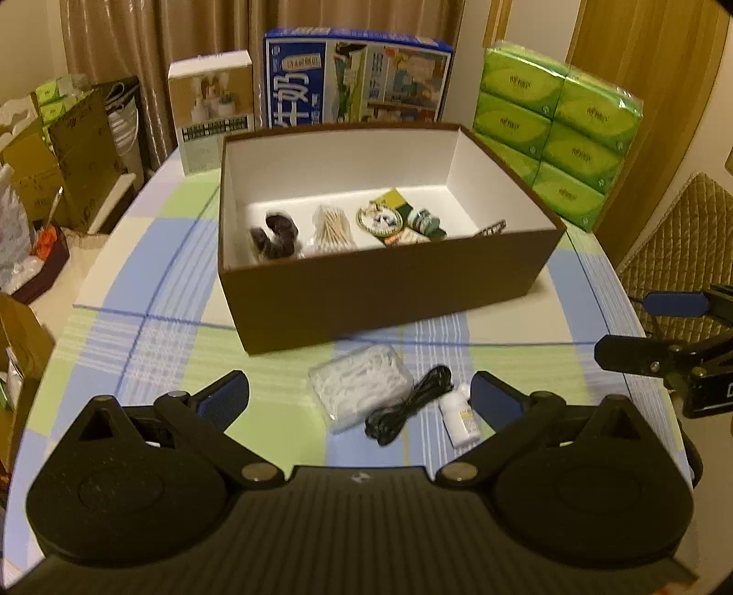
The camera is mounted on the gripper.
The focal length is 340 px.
**Question:** How far into the scene is point (222,135), counting from the camera? Tell me briefly.
**Answer:** Estimated at 0.478 m.

**Question:** Compare point (111,57) with point (467,405): which one is closer to the camera? Tell me briefly.
**Answer:** It looks like point (467,405) is nearer.

**Question:** how far is it point (111,57) to point (467,405)
Tell me briefly.
**Answer:** Just about 1.898 m.

**Question:** distance camera point (462,118)
Tell me briefly.
**Answer:** 1.058 m or so.

**Question:** How far is point (222,135) away from point (318,352)? Tell me briefly.
**Answer:** Straight line: 0.389 m.

**Question:** How far apart, point to point, are point (462,118) and point (82,323)? Tell me briefly.
**Answer:** Approximately 1.210 m.

**Question:** From the camera, how far is point (82,323)? Tell me briefly.
**Answer:** About 0.310 m from the camera.

